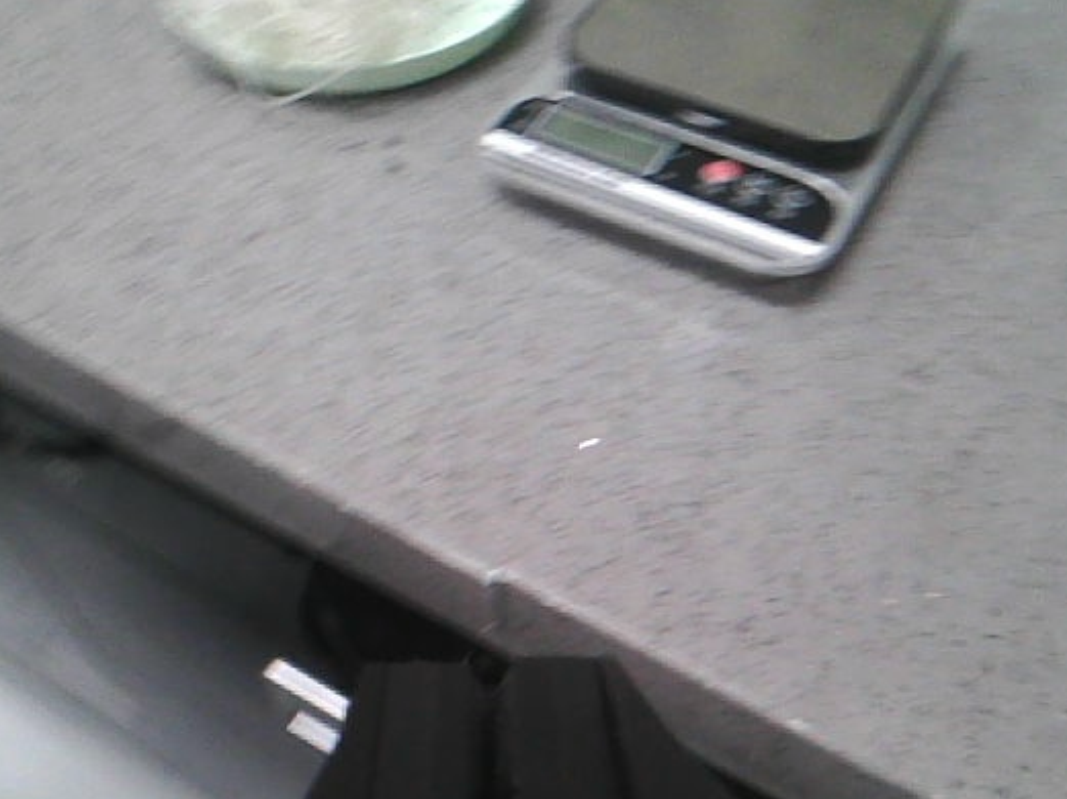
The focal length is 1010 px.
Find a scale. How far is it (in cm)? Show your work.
Position in the image: (732, 128)
Edges: (484, 136), (910, 136)
Span in the image = 910 − 484 = 426 px
Physical span ≈ 17.2 cm
Depth = focal length × physical span ÷ span in the image = 1010 × 17.2 ÷ 426 = 40.8 cm
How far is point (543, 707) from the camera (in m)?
0.100
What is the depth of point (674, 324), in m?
0.375
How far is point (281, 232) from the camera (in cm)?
40.8
